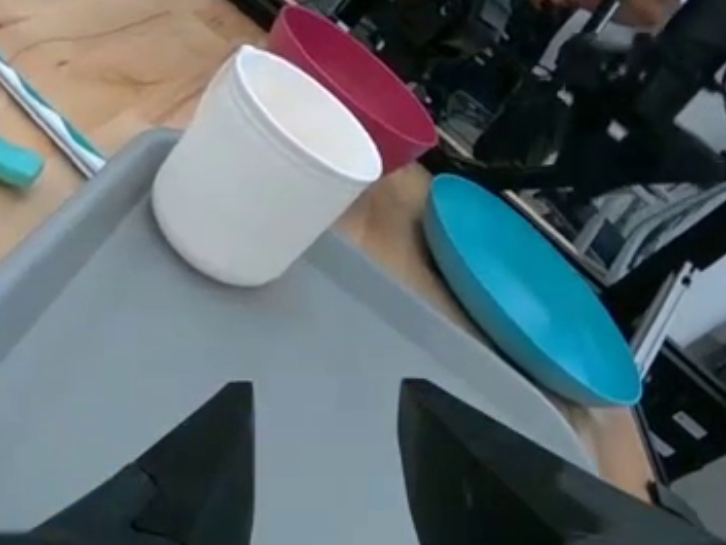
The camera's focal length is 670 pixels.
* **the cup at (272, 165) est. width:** 4.3 inches
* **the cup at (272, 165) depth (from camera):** 11.1 inches
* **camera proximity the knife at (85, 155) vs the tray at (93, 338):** the tray
